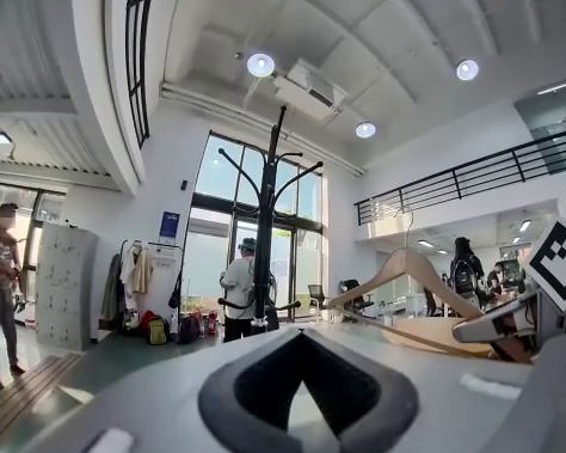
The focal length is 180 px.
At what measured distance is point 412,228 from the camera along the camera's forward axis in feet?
12.157

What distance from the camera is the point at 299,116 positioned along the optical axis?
4625mm

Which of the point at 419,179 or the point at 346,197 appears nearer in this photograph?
the point at 419,179

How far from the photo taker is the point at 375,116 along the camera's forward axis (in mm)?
4457

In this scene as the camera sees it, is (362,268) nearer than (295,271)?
No

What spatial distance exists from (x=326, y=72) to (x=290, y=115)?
57.16 inches

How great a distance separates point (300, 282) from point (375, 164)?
4165 mm

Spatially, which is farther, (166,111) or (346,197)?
(346,197)

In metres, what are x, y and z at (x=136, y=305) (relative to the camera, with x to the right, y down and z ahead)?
(-2.222, 1.144, 2.191)

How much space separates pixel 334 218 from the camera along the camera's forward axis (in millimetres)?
4901

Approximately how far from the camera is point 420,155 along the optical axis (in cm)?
374.1

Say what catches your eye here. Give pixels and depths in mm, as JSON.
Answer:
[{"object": "coat rack", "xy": [269, 232], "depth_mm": 602}]

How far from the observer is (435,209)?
3297 millimetres

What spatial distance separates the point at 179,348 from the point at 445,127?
6.943 metres

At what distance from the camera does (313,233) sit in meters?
4.863

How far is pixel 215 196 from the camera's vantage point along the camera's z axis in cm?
367.2

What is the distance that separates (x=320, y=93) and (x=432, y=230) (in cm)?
406.8

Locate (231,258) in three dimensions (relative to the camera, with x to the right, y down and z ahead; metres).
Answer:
(-1.052, 0.643, 3.551)
